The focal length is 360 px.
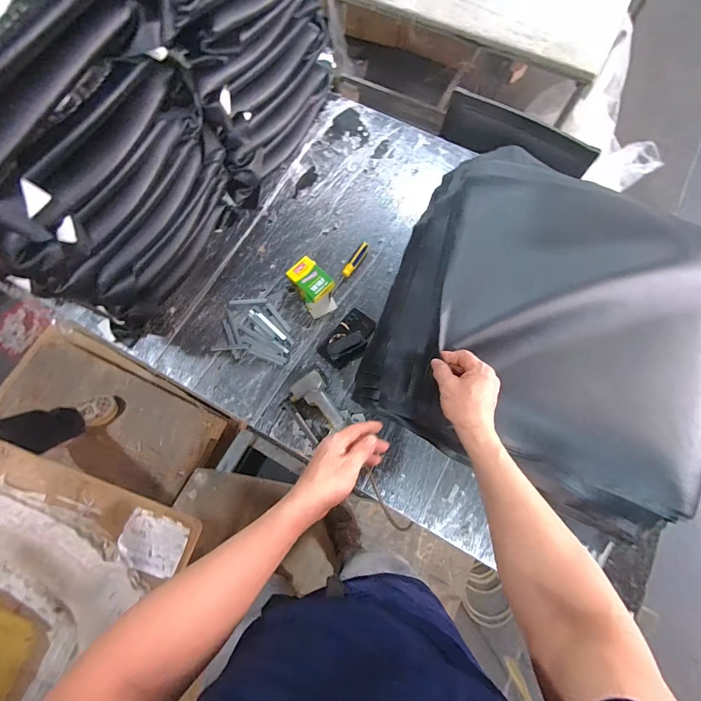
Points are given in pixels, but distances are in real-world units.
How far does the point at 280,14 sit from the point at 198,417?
131.5 cm

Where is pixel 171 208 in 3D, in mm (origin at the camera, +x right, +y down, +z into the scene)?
(-428, -339, 857)

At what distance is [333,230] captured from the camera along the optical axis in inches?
42.16

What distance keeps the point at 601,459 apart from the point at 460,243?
470mm

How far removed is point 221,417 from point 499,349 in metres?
1.233

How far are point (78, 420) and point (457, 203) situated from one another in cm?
152.9

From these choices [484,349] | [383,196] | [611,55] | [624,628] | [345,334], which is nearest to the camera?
[624,628]

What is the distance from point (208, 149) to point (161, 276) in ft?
1.112

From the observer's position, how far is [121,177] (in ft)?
2.222

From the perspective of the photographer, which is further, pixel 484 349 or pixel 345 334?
pixel 345 334

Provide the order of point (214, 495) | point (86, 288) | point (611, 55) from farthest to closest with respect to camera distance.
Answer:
point (611, 55) > point (214, 495) > point (86, 288)

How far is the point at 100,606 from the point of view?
0.492 m

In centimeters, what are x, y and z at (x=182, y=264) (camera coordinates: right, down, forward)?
(-46.8, -23.9, 100.5)

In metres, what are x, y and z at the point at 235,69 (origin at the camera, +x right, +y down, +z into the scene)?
(-0.260, -0.634, 0.803)

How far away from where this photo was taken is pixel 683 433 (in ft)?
2.032

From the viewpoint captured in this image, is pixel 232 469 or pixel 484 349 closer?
pixel 484 349

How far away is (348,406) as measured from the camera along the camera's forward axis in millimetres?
935

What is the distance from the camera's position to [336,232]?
42.05 inches

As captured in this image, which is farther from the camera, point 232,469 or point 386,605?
point 232,469

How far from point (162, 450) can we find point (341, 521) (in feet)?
2.488

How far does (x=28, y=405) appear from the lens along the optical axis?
142.7cm

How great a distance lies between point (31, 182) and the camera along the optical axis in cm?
53.2

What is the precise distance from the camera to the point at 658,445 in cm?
62.0
